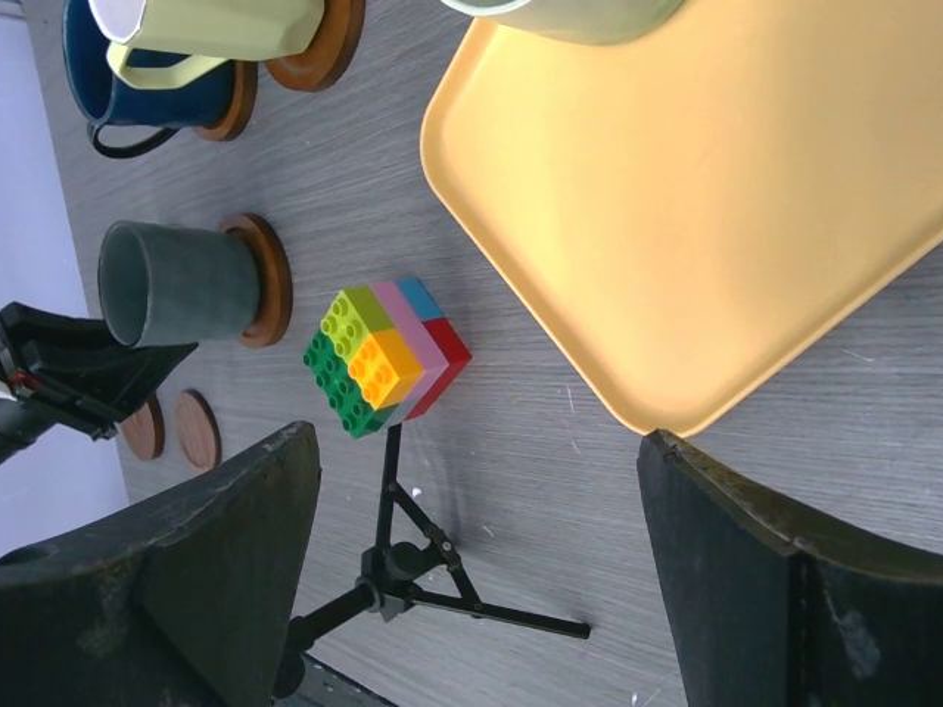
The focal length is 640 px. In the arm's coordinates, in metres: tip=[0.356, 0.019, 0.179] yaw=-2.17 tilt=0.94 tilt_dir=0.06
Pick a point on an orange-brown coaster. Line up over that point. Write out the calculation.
Orange-brown coaster: at (248, 227)
Where the gripper would land: (728, 348)
Offset right in the image ≈ -0.371 m
Offset up in the image ≈ 0.056 m
Image right, in the arm's axes = (cos(yaw), sin(yaw)) = (cos(-2.17), sin(-2.17)) = (-0.564, -0.826)
Image up, in the arm's axes = (-sin(yaw), cos(yaw)) = (0.826, -0.564)
Move = offset right × image right + offset up × image up = -0.371 × (-0.564, -0.826) + 0.056 × (0.826, -0.564) = (0.256, 0.275) m
Target = tip + move = (0.356, 0.019) + (0.256, 0.275) = (0.612, 0.294) m
Length of the move = √(0.256² + 0.275²) = 0.376 m
Lined up before the move (within 0.02 m)? 0.376 ≥ 0.02, so no
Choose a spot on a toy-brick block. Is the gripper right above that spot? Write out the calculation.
Toy-brick block: at (357, 317)
Where the gripper would land: (728, 348)
Offset right in the image ≈ -0.186 m
Offset up in the image ≈ 0.004 m
Image right, in the arm's axes = (cos(yaw), sin(yaw)) = (cos(-2.17), sin(-2.17)) = (-0.564, -0.826)
Image up, in the arm's axes = (-sin(yaw), cos(yaw)) = (0.826, -0.564)
Move = offset right × image right + offset up × image up = -0.186 × (-0.564, -0.826) + 0.004 × (0.826, -0.564) = (0.108, 0.151) m
Target = tip + move = (0.356, 0.019) + (0.108, 0.151) = (0.464, 0.170) m
Length of the move = √(0.108² + 0.151²) = 0.186 m
Lined up (within 0.02 m)? 0.186 ≥ 0.02, so no
